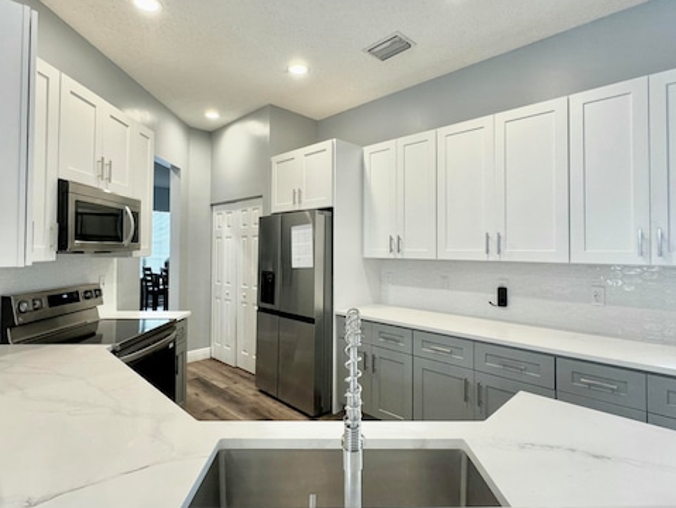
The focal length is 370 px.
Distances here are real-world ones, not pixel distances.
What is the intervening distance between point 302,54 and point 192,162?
7.71 feet

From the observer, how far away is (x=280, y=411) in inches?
129

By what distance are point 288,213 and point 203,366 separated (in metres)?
2.31

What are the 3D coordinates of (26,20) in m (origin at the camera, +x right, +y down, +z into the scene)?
(-1.19, -0.90, 1.36)

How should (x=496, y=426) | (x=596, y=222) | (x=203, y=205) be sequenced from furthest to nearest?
(x=203, y=205) → (x=596, y=222) → (x=496, y=426)

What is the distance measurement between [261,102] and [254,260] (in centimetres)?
170

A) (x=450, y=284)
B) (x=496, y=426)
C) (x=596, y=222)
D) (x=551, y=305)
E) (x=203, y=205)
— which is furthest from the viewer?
(x=203, y=205)

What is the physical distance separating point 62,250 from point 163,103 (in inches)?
94.6

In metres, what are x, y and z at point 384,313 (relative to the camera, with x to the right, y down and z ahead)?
(0.37, 0.47, 2.99)

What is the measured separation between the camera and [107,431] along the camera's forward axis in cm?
99

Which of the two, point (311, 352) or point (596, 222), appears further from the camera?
point (311, 352)

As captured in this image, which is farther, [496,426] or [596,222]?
[596,222]

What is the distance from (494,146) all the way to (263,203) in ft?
7.69

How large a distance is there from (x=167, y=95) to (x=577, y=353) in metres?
3.93

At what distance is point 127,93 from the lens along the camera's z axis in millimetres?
3138

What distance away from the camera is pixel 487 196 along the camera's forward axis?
2.60m

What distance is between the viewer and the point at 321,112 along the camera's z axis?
400 centimetres

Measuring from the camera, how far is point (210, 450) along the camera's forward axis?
0.89 metres

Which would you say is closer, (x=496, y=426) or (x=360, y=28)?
(x=496, y=426)

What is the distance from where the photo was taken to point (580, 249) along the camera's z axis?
2.22 m

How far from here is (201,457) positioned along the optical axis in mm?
860

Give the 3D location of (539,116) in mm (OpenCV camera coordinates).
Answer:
(1285, -884, 2348)

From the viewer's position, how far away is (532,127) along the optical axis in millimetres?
2380
